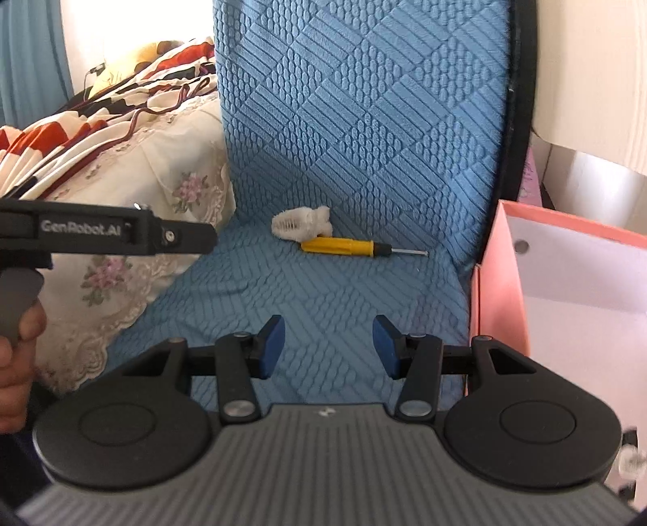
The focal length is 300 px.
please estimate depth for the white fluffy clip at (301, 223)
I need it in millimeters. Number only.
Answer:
343
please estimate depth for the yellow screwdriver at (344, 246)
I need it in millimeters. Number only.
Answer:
347
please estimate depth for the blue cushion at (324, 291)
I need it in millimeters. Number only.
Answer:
309
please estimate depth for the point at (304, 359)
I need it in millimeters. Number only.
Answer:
250
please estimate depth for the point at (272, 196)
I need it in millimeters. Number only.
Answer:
389
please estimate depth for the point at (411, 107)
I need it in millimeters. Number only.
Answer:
262
